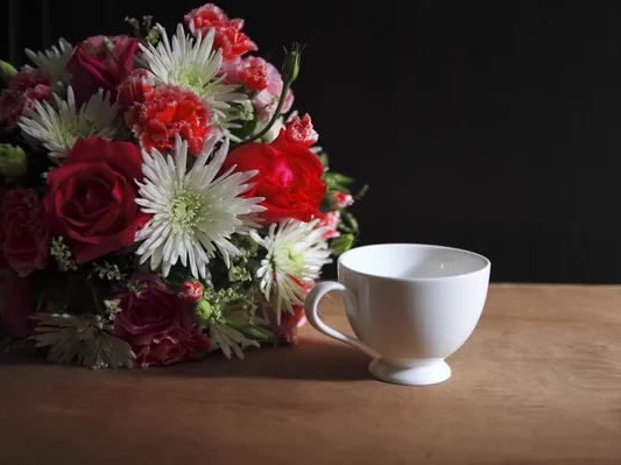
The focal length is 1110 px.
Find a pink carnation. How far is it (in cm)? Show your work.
Position in the image: (221, 30)
Opposite edges: (191, 11), (249, 50)
Size in pixels = sqrt((249 - 191)**2 + (50 - 11)**2) = 70 px
True size ~ 4.4 cm
Distance from the camera = focal length * true size / size in pixels = 1110 * 4.4 / 70 = 69.8 cm
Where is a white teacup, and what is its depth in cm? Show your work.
Position in the image: (406, 307)
Opposite edges: (305, 314), (485, 297)
Size in pixels = sqrt((485 - 305)**2 + (314 - 297)**2) = 181 px
True size ~ 10.5 cm
Distance from the camera = focal length * true size / size in pixels = 1110 * 10.5 / 181 = 64.4 cm
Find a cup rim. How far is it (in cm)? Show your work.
Position in the image: (416, 279)
Opposite edges: (337, 261), (489, 265)
Size in pixels = sqrt((489 - 337)**2 + (265 - 261)**2) = 152 px
True size ~ 9.2 cm
Distance from the camera = focal length * true size / size in pixels = 1110 * 9.2 / 152 = 67.2 cm
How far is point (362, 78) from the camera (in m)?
0.898
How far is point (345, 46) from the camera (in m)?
0.893
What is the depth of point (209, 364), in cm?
69.2
